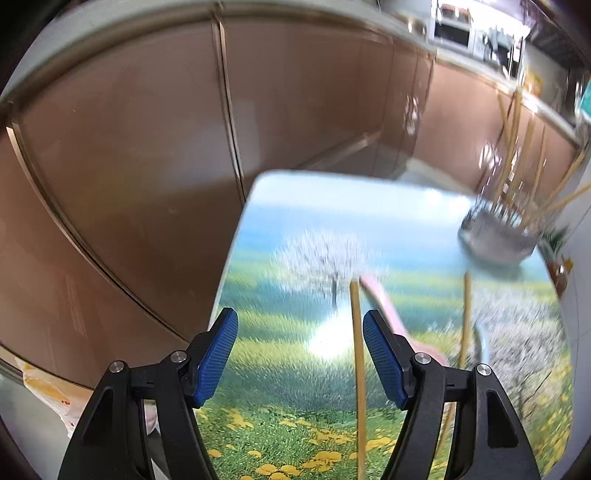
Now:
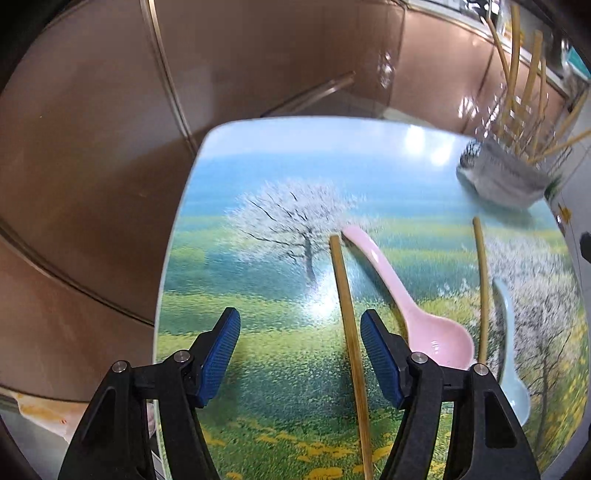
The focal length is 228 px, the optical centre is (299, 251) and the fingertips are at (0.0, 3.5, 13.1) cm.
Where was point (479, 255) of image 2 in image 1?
[465, 302]
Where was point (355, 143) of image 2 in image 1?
[377, 203]
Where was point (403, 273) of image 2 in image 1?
[401, 313]
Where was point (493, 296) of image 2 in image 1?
[473, 336]
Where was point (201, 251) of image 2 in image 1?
[253, 279]
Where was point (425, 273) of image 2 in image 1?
[418, 314]
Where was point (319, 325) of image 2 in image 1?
[337, 342]
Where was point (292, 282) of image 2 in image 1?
[320, 311]
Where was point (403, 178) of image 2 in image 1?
[411, 238]
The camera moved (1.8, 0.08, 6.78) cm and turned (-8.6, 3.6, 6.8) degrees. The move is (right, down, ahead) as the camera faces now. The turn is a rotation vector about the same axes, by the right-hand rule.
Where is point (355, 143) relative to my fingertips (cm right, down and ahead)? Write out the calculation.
Same point in image 1: (377, 203)
Lens distortion: too large to triangulate
Estimated depth ≈ 25.6 cm
Right of the camera ≈ 7.0 cm
Down from the camera ≈ -13.6 cm
Offset = (right, down, depth) - fingertips = (7.0, -13.6, 25.6) - (0.0, 3.5, 13.1) = (7.0, -17.1, 12.5) cm
Would closing now pinch that exact spot? no
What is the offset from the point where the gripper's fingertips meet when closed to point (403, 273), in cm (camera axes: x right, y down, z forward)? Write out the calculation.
Same point in image 1: (401, 313)
Lens distortion: too large to triangulate
Estimated depth ≈ 17.4 cm
Right of the camera ≈ 8.6 cm
Down from the camera ≈ 1.8 cm
Offset = (right, down, depth) - fingertips = (8.6, 1.8, 17.4) - (0.0, 3.5, 13.1) = (8.6, -1.7, 4.3) cm
Would closing now pinch that exact spot? no
